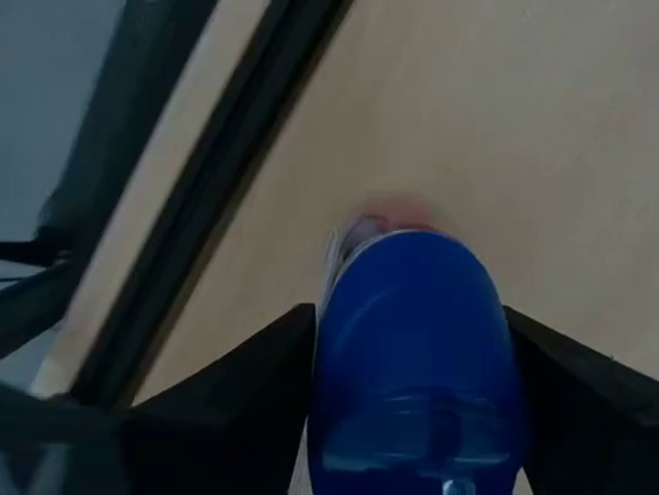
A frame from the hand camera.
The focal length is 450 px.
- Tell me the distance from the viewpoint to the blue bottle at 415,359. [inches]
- It's 2.7 inches away.
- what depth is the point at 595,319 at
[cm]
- Roughly 15.5 centimeters from the viewpoint.
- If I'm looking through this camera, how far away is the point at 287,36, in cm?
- Looks like 15.1 centimeters.
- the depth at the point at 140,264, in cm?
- The camera is 19.2 centimeters from the point at 140,264.
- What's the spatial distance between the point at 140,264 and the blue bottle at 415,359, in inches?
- Straight line: 6.0 inches.
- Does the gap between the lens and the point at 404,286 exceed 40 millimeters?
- Yep.
